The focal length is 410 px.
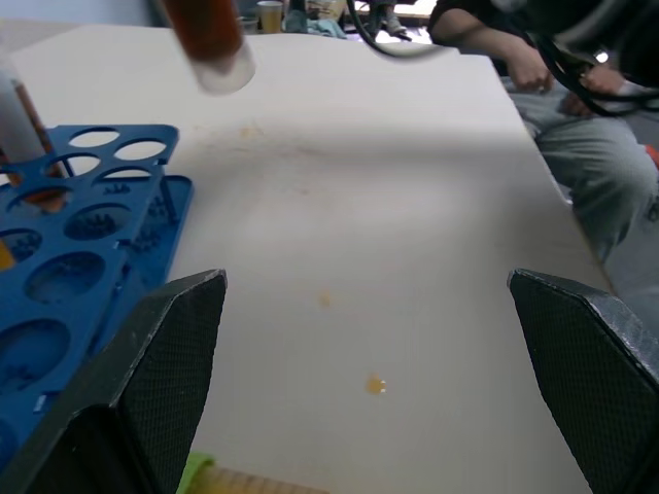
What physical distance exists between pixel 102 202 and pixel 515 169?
282mm

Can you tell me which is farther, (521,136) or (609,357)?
(521,136)

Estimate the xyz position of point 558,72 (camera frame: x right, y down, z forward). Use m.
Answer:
(0.171, -0.132, 0.302)

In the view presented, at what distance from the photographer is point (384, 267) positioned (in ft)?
0.727

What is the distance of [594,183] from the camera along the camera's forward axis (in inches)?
34.70

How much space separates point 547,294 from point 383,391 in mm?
97

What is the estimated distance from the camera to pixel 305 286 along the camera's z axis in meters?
0.209

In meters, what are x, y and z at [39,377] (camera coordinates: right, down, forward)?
(-0.093, 0.041, 0.128)

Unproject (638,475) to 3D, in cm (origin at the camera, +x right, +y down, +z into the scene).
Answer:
(4.7, 3.5, 6.1)

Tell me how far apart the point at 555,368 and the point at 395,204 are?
0.195 m

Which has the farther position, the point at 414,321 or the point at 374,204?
the point at 374,204

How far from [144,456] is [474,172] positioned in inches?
11.59

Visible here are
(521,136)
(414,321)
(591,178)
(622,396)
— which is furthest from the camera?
(591,178)

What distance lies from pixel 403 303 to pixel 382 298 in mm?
10

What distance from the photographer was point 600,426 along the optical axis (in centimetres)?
6.8

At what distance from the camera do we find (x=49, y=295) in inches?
5.99

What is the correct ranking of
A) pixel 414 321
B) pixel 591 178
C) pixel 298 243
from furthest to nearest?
pixel 591 178 → pixel 298 243 → pixel 414 321

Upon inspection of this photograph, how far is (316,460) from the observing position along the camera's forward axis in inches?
5.64

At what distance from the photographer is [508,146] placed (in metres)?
0.344

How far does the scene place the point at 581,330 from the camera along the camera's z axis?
73 millimetres

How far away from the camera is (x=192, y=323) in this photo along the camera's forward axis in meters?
0.080

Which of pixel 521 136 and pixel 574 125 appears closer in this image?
pixel 521 136

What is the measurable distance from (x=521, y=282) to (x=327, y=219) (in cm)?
16.7
